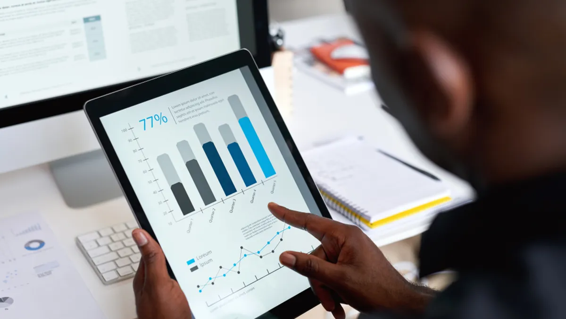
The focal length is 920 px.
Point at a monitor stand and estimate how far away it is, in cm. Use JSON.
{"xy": [85, 179], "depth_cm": 121.8}
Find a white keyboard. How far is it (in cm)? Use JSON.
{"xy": [111, 252], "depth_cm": 109.2}
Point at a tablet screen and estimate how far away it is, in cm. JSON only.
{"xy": [216, 192], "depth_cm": 103.1}
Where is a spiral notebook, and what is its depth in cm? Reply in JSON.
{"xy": [371, 184], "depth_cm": 119.3}
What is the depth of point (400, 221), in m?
1.142
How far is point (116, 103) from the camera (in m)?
1.002
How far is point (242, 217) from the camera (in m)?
1.032
